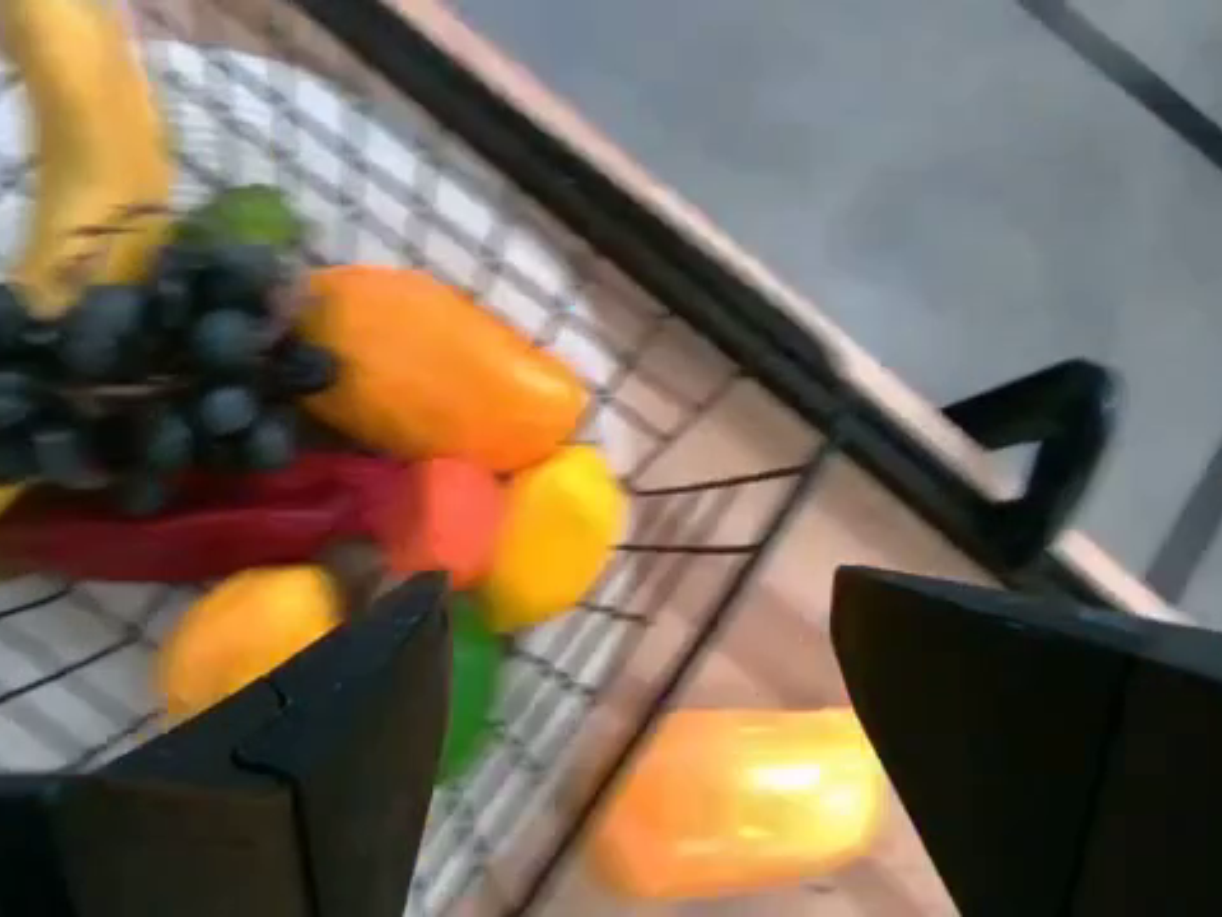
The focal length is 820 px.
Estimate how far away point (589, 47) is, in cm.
134.8
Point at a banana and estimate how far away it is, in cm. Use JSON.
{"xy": [85, 115], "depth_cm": 25.1}
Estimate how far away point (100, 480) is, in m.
0.234
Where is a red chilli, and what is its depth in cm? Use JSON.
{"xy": [199, 520], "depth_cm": 26.5}
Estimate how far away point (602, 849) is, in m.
0.267
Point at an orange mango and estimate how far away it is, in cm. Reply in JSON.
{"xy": [441, 370], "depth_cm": 27.2}
